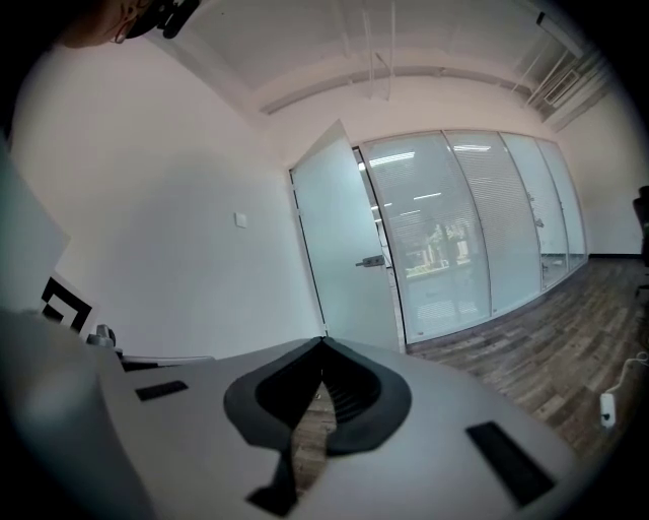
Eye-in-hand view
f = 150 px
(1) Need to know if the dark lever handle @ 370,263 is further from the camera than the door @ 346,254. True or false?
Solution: False.
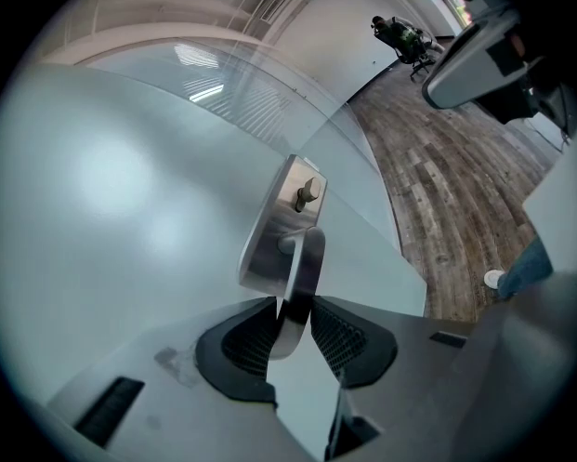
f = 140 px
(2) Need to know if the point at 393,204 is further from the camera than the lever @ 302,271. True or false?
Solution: True.
